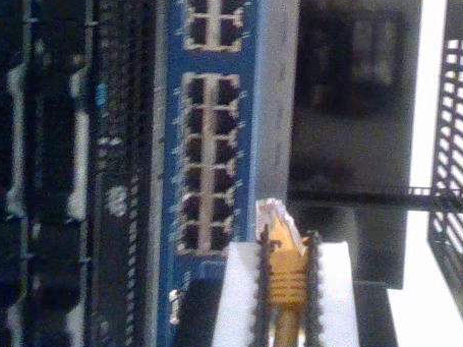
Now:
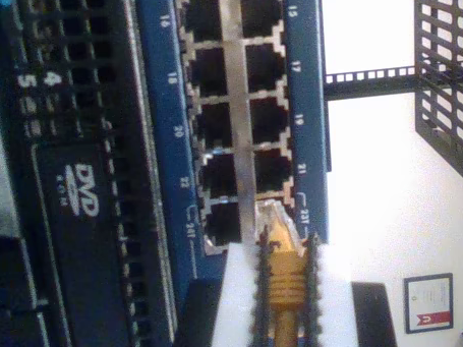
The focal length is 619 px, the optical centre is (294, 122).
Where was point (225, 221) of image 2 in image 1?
[193, 235]
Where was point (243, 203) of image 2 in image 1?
[204, 226]
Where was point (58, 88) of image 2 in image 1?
[116, 146]
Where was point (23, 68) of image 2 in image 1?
[102, 135]
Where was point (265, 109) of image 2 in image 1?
[222, 175]
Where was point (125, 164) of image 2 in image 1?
[142, 191]
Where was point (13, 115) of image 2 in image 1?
[93, 157]
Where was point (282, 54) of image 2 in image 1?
[234, 147]
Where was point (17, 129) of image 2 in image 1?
[93, 164]
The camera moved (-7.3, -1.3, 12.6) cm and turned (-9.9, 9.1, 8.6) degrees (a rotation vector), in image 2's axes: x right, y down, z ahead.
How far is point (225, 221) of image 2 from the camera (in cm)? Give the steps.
In image 1: (193, 235)
Lens distortion: small
Corrected for the turn = (193, 235) rotated by (9.9, -9.1, -8.6) degrees = (102, 151)
Disparity in x = 102 - 225 = -123 px
Pixels from centre = 102 - 294 = -192 px
Depth = (focal length · move right - pixels from centre · move ahead) / disparity = (619 · (-7.3) - (-192) · 12.6) / (-123) = (-4518.7 - (-2419.2)) / (-123) = -2099.5 / (-123) = 17.1 cm
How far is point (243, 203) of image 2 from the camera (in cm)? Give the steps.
In image 1: (204, 226)
Lens distortion: small
Corrected for the turn = (204, 226) rotated by (9.9, -9.1, -8.6) degrees = (112, 140)
Disparity in x = 112 - 243 = -131 px
Pixels from centre = 112 - 294 = -182 px
Depth = (focal length · move right - pixels from centre · move ahead) / disparity = (619 · (-7.3) - (-182) · 12.6) / (-131) = (-4518.7 - (-2293.2)) / (-131) = -2225.5 / (-131) = 17.0 cm
